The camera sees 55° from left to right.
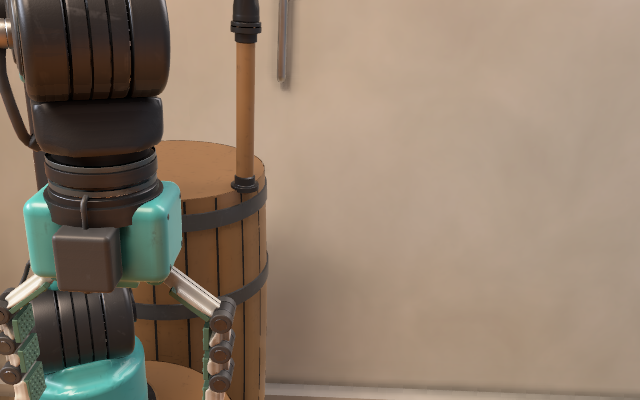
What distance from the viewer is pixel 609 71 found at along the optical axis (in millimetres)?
1704

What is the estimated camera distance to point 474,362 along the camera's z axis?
6.782 ft

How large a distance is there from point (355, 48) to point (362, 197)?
0.441 metres

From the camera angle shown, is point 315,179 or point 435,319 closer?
point 315,179

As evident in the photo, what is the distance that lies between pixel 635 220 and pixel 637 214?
0.066 feet

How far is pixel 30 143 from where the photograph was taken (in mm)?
342

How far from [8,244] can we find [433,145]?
1.335 meters

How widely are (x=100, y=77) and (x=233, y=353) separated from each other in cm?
96.0

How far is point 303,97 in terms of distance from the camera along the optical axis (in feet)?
5.669

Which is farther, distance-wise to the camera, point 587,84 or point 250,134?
point 587,84

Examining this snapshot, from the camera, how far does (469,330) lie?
2.020 metres

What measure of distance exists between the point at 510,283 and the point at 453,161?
1.521 feet

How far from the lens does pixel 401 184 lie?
1.827 meters

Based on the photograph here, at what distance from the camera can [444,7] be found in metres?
1.639

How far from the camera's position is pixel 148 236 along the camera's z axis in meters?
0.358

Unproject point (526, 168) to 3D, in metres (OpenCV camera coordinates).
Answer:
(0.612, -0.093, 1.810)

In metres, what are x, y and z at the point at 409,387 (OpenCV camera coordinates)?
(0.308, 0.646, 2.105)

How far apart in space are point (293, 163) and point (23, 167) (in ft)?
2.612

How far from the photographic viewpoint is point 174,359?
1.147 m

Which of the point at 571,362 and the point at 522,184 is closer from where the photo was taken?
the point at 522,184

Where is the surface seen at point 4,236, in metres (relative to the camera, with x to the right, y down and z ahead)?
(-0.973, 0.113, 1.885)

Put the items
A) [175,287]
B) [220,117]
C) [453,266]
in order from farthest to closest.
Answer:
[453,266], [220,117], [175,287]

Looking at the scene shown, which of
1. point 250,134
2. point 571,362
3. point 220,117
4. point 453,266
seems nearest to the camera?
point 250,134
